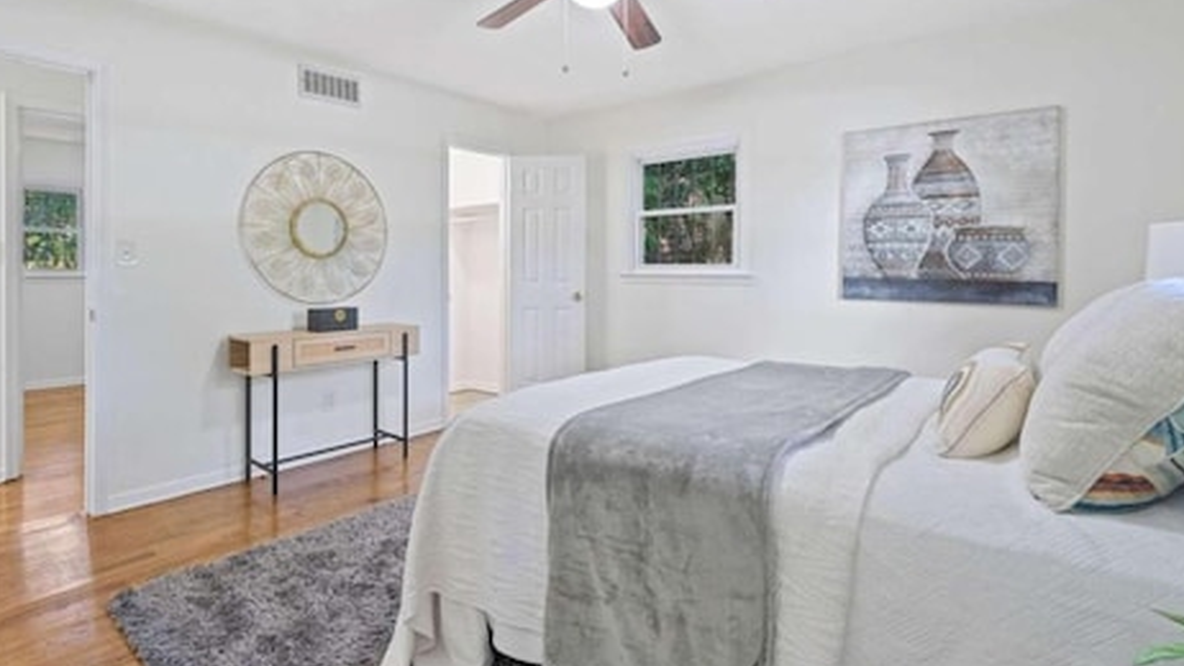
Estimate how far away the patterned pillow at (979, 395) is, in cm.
150.0
